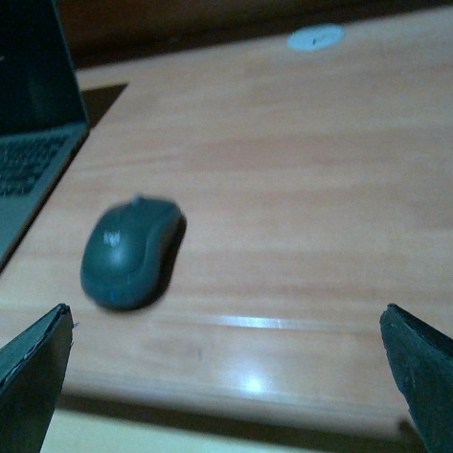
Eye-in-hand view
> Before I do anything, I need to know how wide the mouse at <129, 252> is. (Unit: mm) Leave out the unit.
51
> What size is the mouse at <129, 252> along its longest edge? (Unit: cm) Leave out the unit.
8.4
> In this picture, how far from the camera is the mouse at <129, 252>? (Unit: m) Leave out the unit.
0.237
